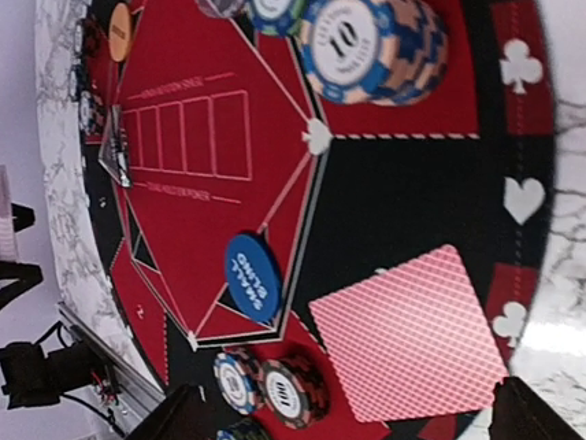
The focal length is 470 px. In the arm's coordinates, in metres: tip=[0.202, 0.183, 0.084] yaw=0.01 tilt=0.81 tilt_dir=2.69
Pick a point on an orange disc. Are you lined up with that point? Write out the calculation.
Orange disc: at (123, 21)
Going straight down, the gripper lands at: (503, 301)
Error right in the image: about -0.310 m
Error up in the image: about 0.140 m
Image right, in the arm's axes = (cos(yaw), sin(yaw)) = (cos(0.01), sin(0.01)) = (1.000, 0.010)
Image up, in the arm's axes = (-sin(yaw), cos(yaw)) = (-0.010, 1.000)
Move = error right * image right + error up * image up = -0.310 * (1.000, 0.010) + 0.140 * (-0.010, 1.000) = (-0.311, 0.137) m
New position = tip + move = (0.202, 0.183) + (-0.311, 0.137) = (-0.109, 0.320) m
Distance to move = sqrt((-0.311)^2 + 0.137^2) = 0.340 m
Lined up (within 0.02 m)? 0.340 >= 0.02, so no
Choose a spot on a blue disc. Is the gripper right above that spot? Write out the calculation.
Blue disc: at (253, 278)
Going straight down, the gripper lands at: (503, 301)
Error right in the image: about -0.135 m
Error up in the image: about -0.023 m, ignoring height (the point only appears above the landing spot because of the viewpoint)
Image right, in the arm's axes = (cos(yaw), sin(yaw)) = (cos(0.01), sin(0.01)) = (1.000, 0.010)
Image up, in the arm's axes = (-sin(yaw), cos(yaw)) = (-0.010, 1.000)
Move = error right * image right + error up * image up = -0.135 * (1.000, 0.010) + (-0.023) * (-0.010, 1.000) = (-0.135, -0.024) m
New position = tip + move = (0.202, 0.183) + (-0.135, -0.024) = (0.067, 0.159) m
Distance to move = sqrt((-0.135)^2 + (-0.024)^2) = 0.137 m
Lined up (within 0.02 m)? 0.137 >= 0.02, so no
